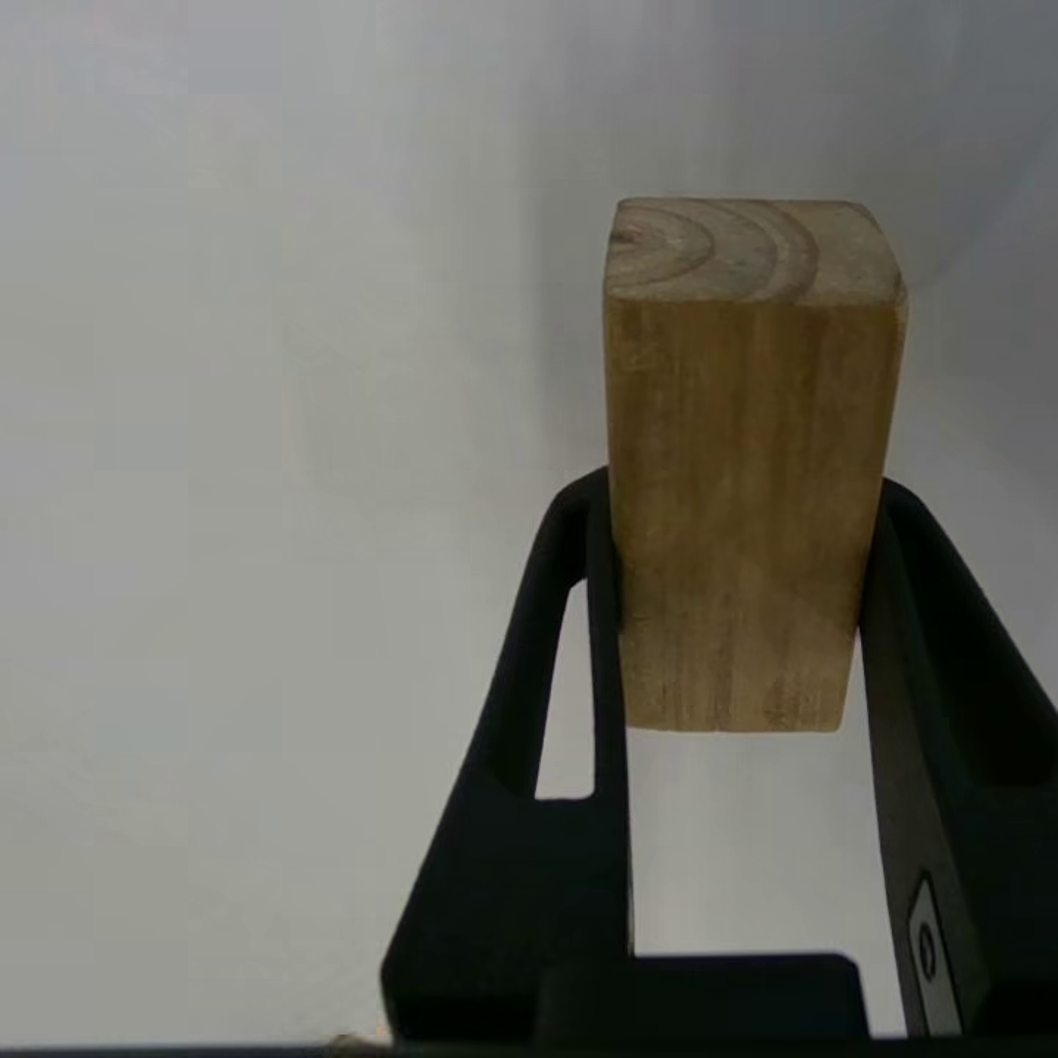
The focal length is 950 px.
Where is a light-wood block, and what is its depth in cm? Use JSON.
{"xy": [753, 284], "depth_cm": 8.9}
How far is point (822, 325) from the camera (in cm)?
8.8
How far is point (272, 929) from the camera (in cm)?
24.1
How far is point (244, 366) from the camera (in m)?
0.148
